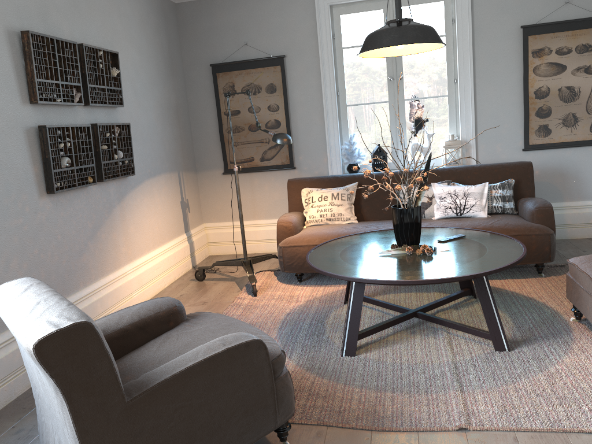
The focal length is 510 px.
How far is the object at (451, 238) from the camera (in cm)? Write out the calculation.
Opposite edges: (437, 242), (465, 234)
Actual size ≈ 18.2 cm
Size in the image = √((465 - 437)² + (242 - 234)²) = 29 px
Depth = focal length · actual size / size in the image = 510 · 18.2 / 29 = 320.1 cm
